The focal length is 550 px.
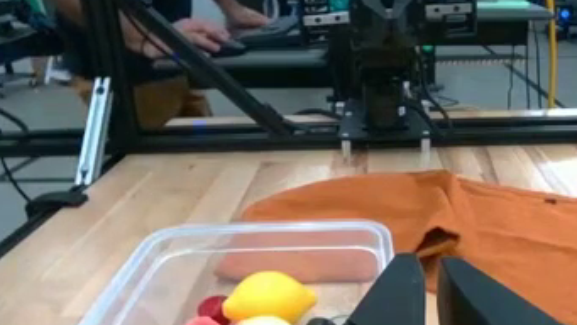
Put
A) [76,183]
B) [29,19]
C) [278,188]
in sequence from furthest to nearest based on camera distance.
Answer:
[29,19], [76,183], [278,188]

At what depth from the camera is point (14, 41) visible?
0.83 m

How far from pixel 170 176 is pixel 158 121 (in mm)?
173

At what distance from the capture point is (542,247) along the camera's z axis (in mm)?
449

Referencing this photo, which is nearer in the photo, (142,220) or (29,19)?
(142,220)

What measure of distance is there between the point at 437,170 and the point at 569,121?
289mm

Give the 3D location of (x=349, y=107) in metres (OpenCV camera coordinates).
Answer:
(0.091, -0.080, 0.807)

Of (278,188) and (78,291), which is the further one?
(278,188)

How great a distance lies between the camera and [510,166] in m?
0.65

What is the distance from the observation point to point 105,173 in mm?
730

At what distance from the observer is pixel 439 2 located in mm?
553

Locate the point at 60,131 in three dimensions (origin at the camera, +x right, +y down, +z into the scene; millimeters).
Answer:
(-320, -43, 836)

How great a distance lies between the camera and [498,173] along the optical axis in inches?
24.59

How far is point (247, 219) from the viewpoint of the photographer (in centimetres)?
54.2

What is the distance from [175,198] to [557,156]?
18.41 inches

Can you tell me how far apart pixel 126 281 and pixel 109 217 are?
269mm

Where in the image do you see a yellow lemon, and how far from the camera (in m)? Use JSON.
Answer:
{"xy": [269, 293], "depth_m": 0.363}

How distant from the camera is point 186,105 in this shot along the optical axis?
0.90m
